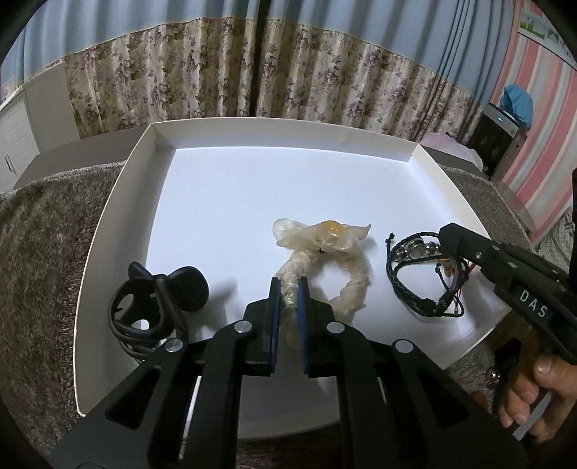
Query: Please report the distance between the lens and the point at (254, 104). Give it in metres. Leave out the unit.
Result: 1.163
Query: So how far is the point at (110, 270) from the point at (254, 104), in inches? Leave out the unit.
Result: 51.9
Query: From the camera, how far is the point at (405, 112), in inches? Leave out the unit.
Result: 51.5
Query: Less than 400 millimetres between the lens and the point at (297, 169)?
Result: yep
